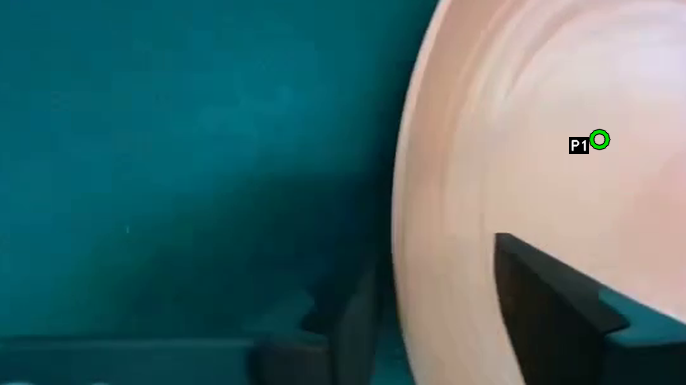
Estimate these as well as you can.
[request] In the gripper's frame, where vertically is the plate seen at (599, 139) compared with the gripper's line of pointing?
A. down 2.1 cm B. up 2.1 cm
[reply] B
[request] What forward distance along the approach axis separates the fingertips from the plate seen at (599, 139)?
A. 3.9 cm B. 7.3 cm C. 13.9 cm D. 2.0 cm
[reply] A
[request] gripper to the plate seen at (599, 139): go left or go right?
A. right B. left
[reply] A
